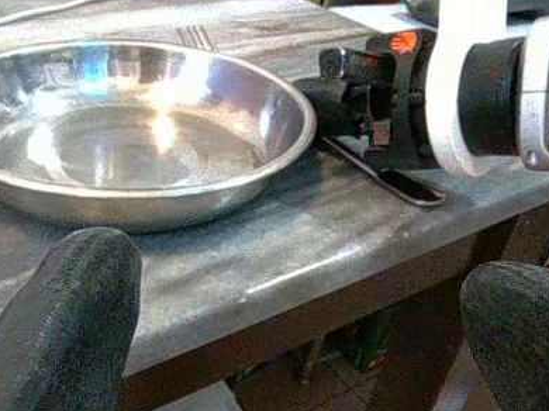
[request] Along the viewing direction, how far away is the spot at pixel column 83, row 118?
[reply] 27.7 cm
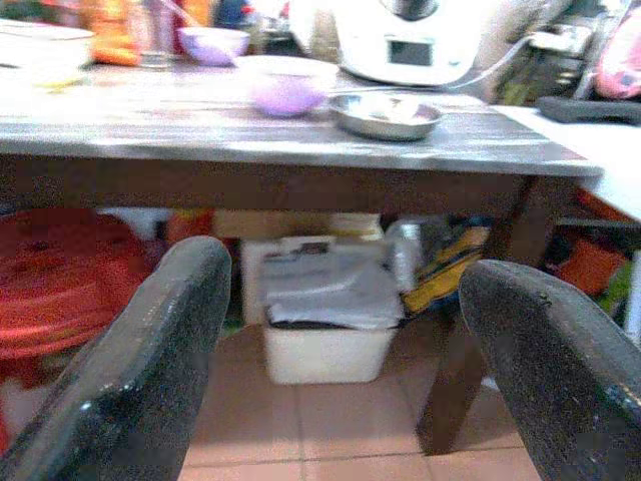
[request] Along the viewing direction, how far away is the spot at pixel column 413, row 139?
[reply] 51.9 cm
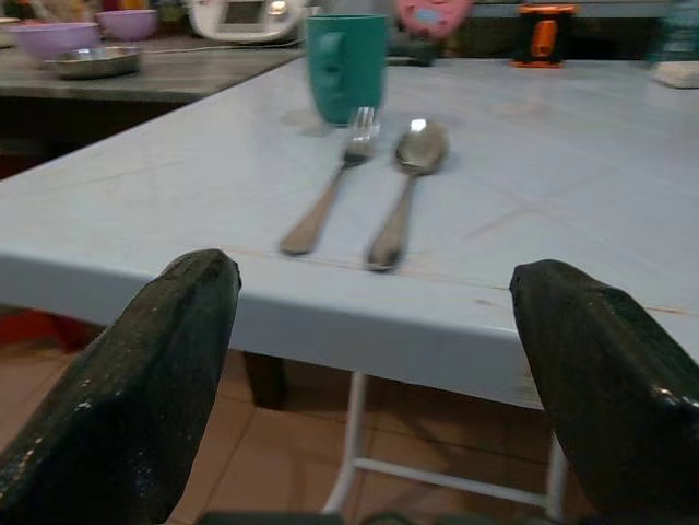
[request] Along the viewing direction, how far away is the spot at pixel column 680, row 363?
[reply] 6.2 cm
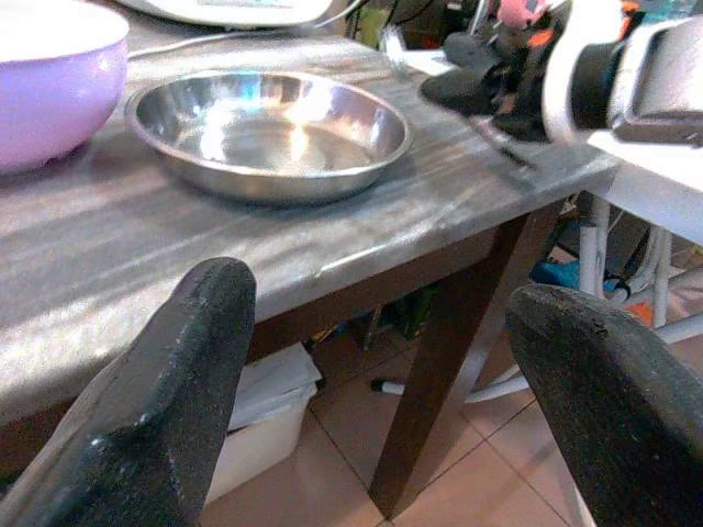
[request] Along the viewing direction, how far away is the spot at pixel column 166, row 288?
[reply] 17.7 cm
